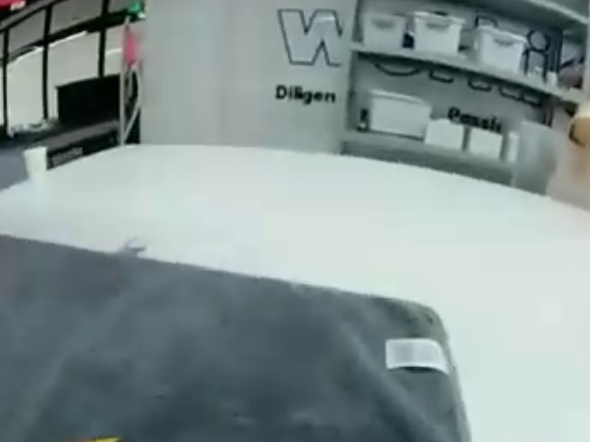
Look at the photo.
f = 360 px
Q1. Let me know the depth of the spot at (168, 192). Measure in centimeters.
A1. 65.2 cm, roughly.

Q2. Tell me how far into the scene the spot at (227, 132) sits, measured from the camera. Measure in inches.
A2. That's 113.6 in.

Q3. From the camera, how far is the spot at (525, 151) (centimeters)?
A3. Around 125.6 cm.

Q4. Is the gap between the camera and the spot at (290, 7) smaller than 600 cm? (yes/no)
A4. Yes.

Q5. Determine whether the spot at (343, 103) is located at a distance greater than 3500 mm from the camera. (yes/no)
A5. No.

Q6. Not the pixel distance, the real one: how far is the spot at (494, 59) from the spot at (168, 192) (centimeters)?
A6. 199.4 cm or so.

